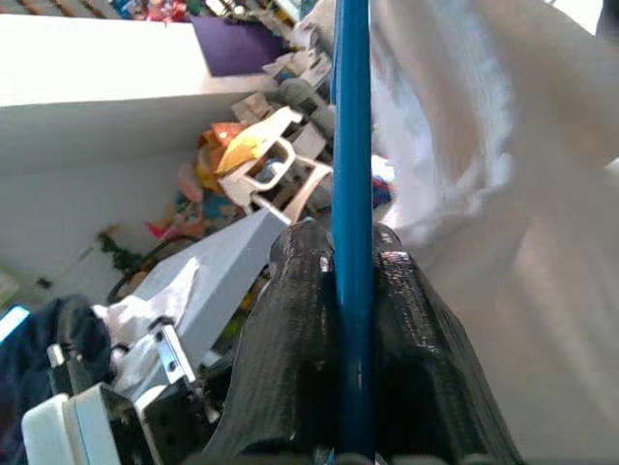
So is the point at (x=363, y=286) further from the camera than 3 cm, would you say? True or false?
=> true
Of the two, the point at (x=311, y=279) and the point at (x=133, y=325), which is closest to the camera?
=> point at (x=311, y=279)
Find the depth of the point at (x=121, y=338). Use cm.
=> 66.9
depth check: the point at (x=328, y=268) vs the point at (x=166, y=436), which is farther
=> point at (x=166, y=436)
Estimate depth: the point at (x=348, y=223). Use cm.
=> 6.7
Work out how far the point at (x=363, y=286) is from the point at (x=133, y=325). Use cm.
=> 70.2
